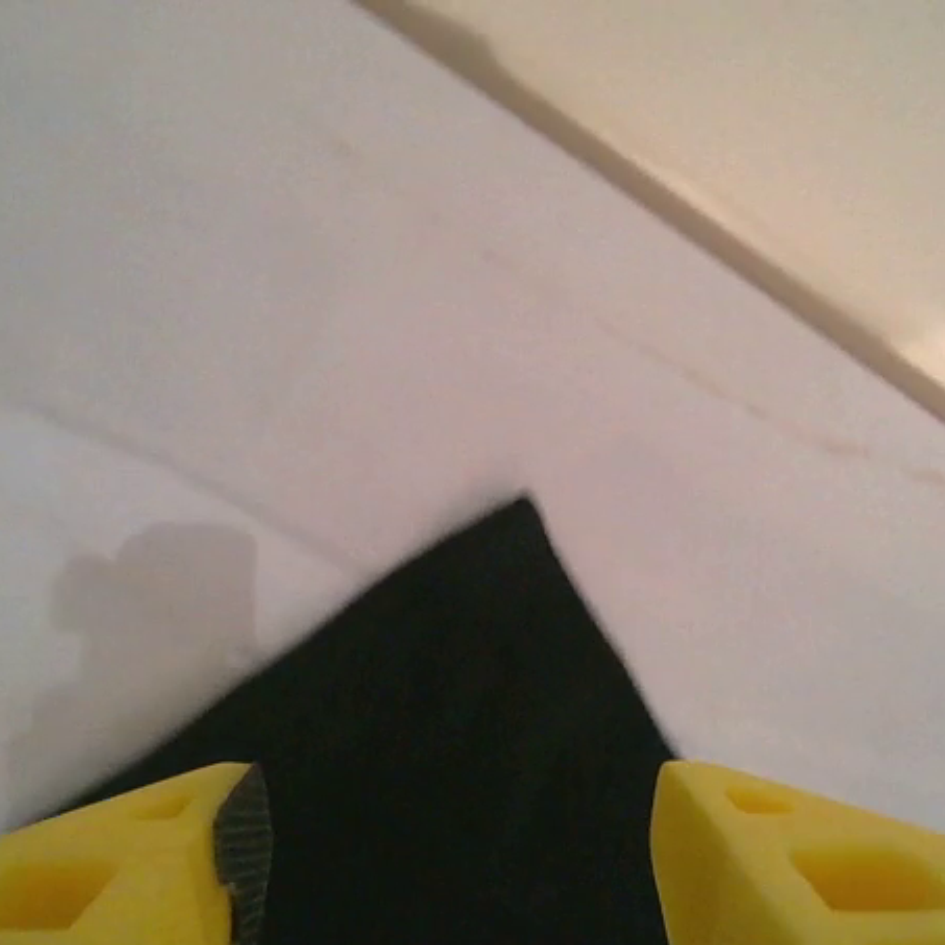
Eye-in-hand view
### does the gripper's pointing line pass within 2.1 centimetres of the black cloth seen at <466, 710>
no

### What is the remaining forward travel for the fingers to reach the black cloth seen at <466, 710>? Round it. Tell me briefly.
The black cloth seen at <466, 710>: 5 centimetres.

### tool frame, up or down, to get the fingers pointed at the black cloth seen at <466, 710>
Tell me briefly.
Go down.

